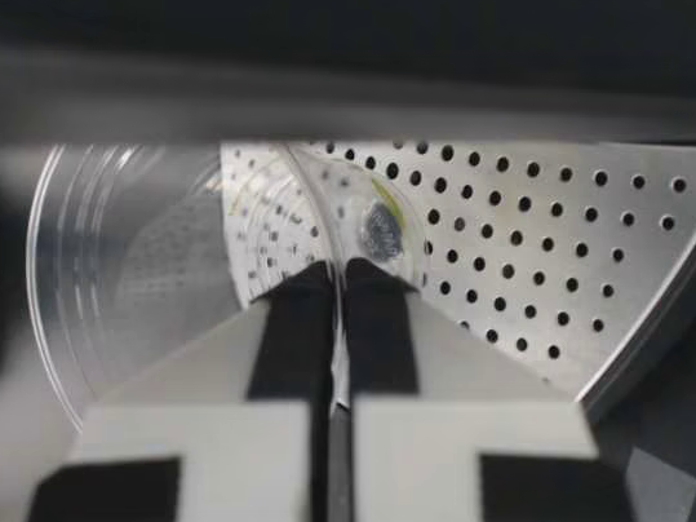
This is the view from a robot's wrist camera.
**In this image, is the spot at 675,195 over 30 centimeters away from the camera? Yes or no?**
No

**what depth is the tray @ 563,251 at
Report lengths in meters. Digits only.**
0.197

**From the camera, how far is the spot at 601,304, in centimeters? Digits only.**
19.1

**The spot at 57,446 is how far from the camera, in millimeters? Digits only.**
461

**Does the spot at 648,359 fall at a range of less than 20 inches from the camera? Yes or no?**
Yes

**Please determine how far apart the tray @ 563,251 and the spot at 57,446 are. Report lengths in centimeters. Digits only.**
35.8

